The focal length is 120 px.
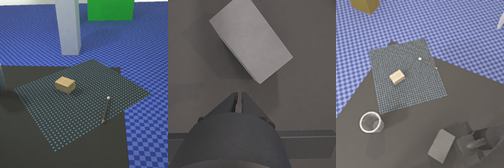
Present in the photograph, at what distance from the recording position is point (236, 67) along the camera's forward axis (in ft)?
0.74

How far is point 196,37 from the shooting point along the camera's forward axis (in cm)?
21.3

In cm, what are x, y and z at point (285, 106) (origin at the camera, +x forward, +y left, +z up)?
(24.5, -6.9, -4.7)

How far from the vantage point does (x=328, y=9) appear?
22.9cm

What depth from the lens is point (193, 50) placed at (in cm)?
21.5

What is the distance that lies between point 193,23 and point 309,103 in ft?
0.92

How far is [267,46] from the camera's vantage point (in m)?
0.15

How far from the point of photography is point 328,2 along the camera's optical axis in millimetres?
228

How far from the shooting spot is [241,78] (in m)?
0.23

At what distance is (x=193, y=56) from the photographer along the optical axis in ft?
0.71

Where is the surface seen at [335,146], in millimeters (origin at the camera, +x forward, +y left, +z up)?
(266, -184, -138)

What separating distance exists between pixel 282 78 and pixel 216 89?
13.4 centimetres

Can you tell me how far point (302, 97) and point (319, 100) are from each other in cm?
3.5

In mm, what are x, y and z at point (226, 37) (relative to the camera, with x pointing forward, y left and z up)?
(145, 32, 59)

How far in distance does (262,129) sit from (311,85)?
8.82 inches

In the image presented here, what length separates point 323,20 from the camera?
9.08 inches
